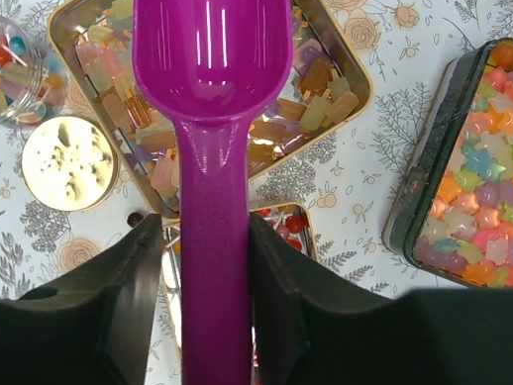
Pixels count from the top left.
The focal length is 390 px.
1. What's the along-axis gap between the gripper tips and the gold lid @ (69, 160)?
143 mm ahead.
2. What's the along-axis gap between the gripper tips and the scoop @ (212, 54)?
59 mm ahead.
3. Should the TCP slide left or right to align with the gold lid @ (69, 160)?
Left!
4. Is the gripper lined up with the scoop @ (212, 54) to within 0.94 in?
No
